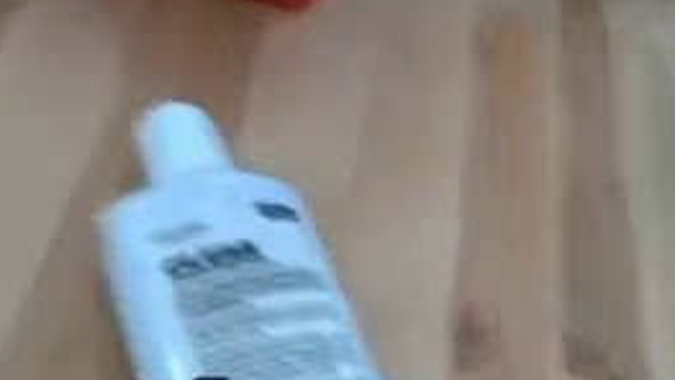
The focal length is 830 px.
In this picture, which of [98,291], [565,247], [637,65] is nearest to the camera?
[98,291]

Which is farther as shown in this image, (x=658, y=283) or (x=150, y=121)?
(x=658, y=283)

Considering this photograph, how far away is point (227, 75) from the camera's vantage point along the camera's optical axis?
1.070 feet

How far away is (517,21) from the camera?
410 millimetres

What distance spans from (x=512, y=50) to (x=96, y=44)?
188mm

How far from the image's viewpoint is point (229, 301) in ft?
0.746

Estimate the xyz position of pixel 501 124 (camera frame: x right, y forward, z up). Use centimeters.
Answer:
(7.0, 36.0, 2.7)

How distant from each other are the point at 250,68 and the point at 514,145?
0.115 m

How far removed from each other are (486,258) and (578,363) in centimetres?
5.1

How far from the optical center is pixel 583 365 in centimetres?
29.6

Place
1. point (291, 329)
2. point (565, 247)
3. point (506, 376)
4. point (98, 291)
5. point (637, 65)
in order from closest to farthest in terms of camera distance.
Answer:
1. point (291, 329)
2. point (98, 291)
3. point (506, 376)
4. point (565, 247)
5. point (637, 65)

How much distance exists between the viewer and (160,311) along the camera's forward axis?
0.736 ft

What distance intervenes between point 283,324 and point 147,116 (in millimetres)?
87

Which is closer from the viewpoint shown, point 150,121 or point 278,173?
point 150,121

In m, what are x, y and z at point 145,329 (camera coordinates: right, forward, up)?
(-0.052, 0.224, -0.038)

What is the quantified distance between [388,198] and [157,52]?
0.336 feet

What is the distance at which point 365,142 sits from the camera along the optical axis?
0.328 m

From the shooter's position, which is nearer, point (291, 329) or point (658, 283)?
point (291, 329)

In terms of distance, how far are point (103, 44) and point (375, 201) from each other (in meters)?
0.115

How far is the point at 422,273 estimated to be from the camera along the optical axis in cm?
29.8

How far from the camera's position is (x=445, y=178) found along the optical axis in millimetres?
330

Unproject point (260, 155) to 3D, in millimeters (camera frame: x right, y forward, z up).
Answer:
(-28, 307, 12)

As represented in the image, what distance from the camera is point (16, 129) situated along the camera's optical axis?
0.280m
